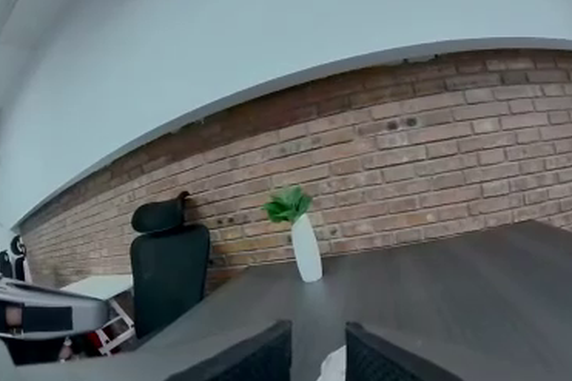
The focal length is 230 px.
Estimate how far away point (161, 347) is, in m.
0.440
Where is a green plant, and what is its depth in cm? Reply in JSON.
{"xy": [290, 202], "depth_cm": 66.6}
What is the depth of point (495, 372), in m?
0.230
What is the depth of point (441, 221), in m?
0.816
